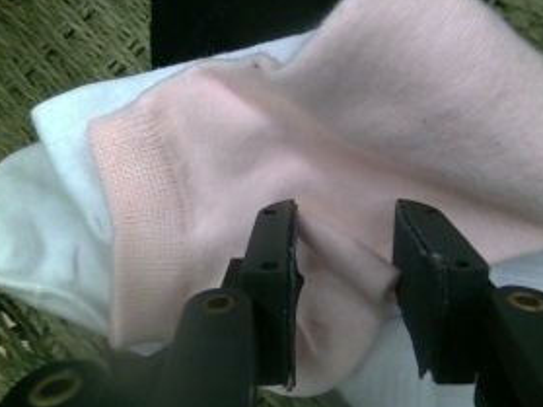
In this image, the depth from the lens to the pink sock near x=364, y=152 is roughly 99 mm.
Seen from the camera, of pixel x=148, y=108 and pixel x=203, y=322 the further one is pixel x=148, y=108.
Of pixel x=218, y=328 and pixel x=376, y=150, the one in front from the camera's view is pixel x=218, y=328.
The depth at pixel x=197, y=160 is 117 mm.
